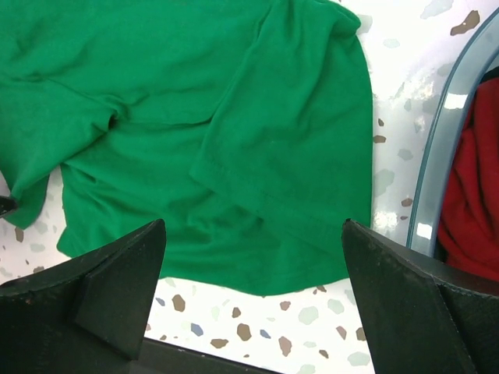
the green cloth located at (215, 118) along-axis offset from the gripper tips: 125 millimetres
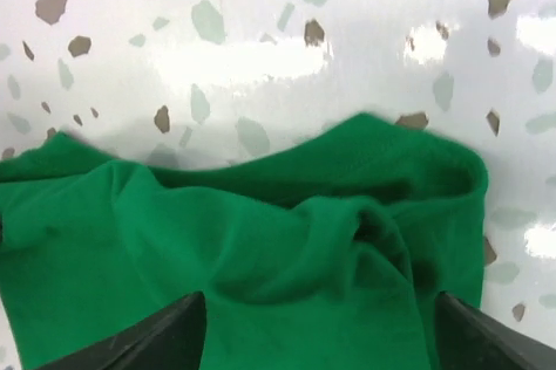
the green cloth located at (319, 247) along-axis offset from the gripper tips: 27 millimetres
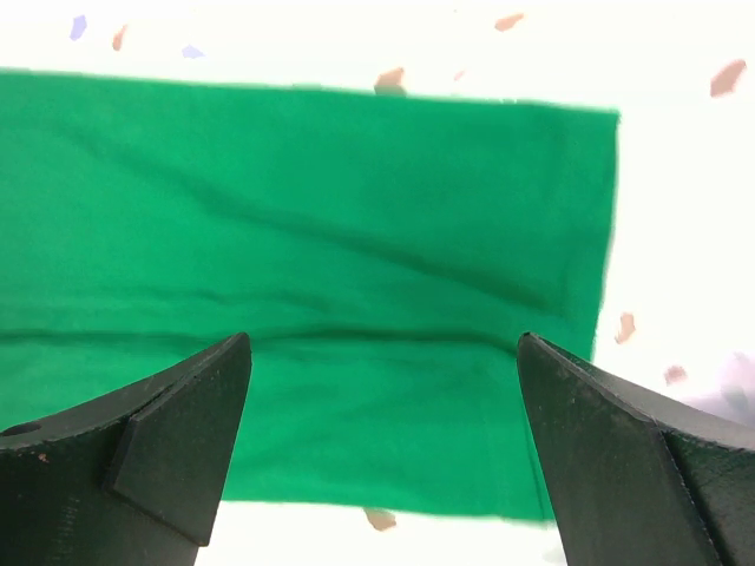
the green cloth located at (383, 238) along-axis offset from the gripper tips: 77 millimetres
